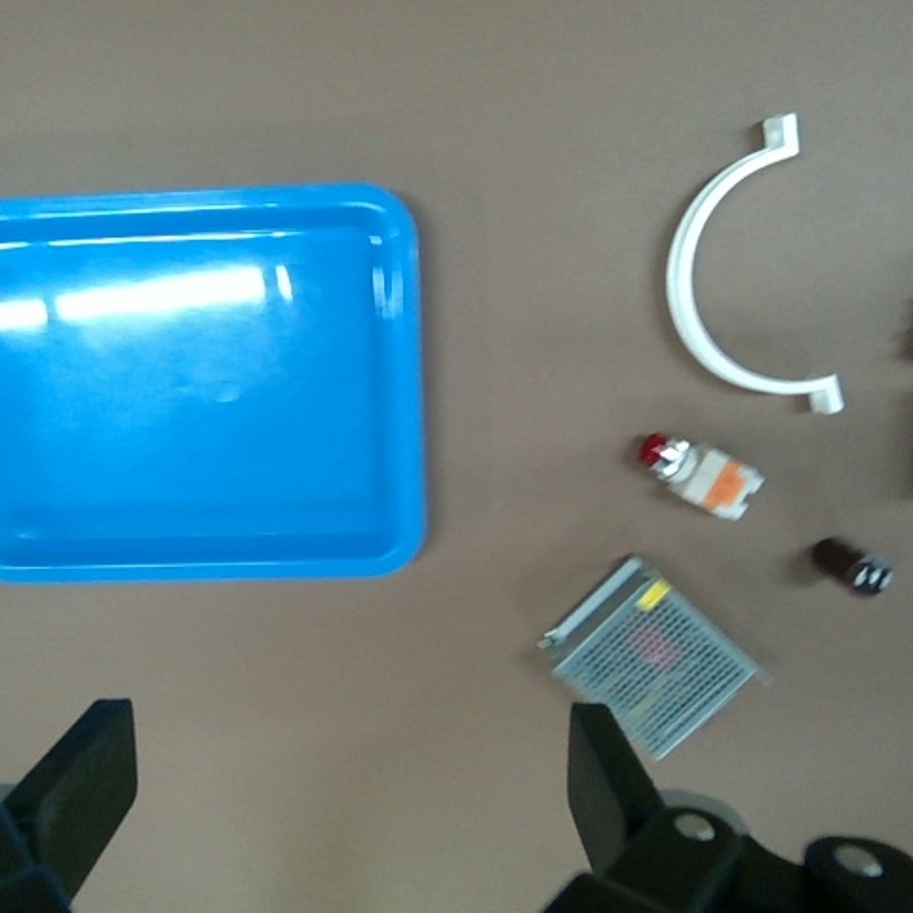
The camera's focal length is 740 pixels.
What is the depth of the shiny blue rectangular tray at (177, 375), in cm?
49.8
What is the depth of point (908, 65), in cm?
47.4
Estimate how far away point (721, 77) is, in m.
0.477
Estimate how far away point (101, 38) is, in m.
0.477
